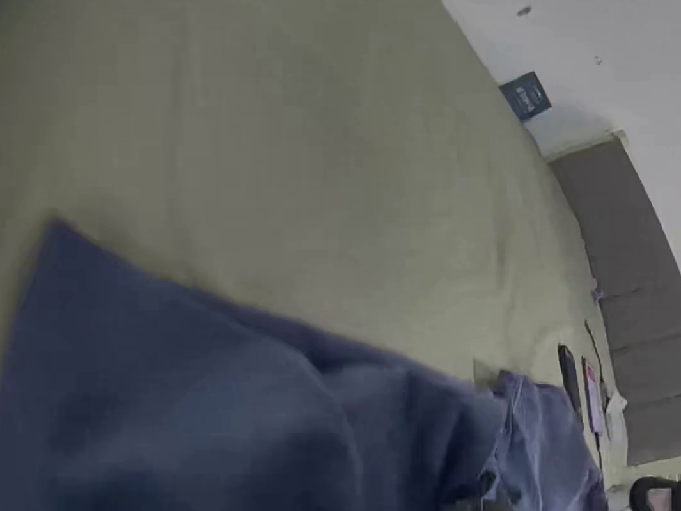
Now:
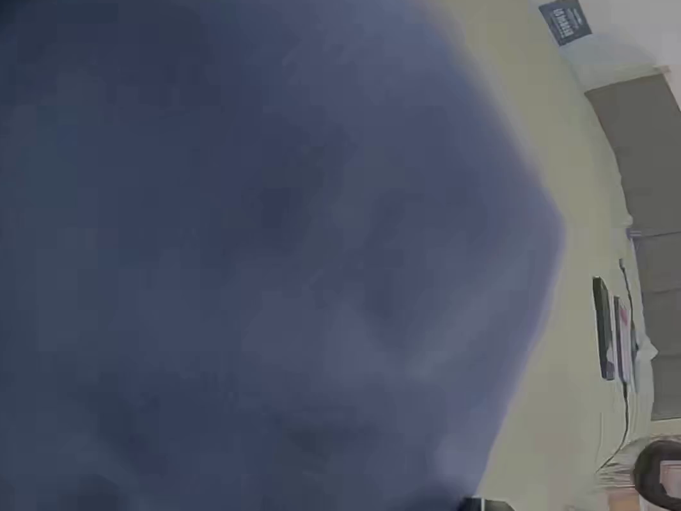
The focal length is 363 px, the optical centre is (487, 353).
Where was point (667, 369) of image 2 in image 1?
[638, 417]
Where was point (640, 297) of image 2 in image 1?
[608, 354]
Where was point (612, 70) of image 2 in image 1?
[572, 138]
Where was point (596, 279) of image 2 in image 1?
[562, 346]
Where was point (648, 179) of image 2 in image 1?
[608, 242]
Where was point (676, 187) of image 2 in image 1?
[635, 247]
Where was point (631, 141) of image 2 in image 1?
[591, 206]
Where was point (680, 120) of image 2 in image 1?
[636, 182]
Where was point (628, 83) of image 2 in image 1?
[587, 150]
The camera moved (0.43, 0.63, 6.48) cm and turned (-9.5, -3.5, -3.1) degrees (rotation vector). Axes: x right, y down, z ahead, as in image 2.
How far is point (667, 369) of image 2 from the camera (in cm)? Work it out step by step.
In image 1: (638, 417)
Lens distortion: too large to triangulate
Depth ≈ 84.3 cm
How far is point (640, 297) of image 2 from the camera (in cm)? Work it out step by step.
In image 1: (608, 354)
Lens distortion: too large to triangulate
Depth ≈ 87.5 cm
